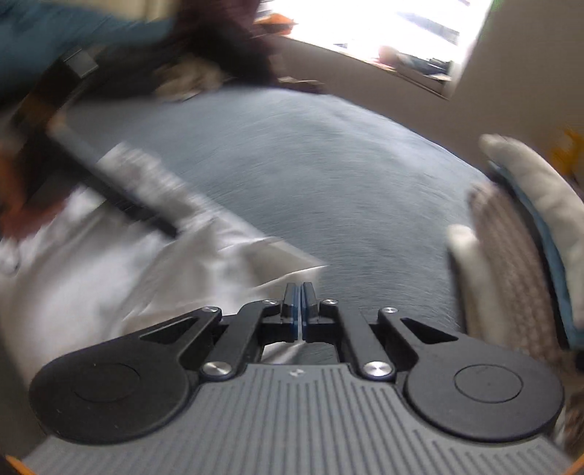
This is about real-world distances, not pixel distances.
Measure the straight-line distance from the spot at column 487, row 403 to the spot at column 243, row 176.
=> 37.0 cm or so.
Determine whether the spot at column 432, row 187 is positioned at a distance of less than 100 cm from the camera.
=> Yes
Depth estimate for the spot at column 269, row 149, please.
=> Somewhere near 45.7 cm.
